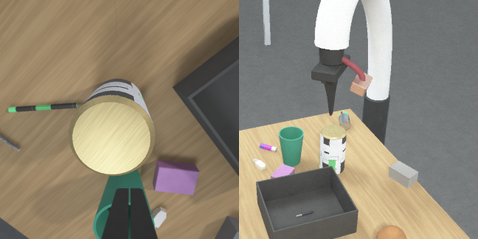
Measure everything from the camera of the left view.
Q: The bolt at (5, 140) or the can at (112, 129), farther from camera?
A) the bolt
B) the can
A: A) the bolt
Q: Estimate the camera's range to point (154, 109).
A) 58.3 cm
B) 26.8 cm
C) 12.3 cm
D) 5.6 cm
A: B) 26.8 cm
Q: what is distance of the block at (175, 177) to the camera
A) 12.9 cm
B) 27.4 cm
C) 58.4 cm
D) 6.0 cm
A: B) 27.4 cm
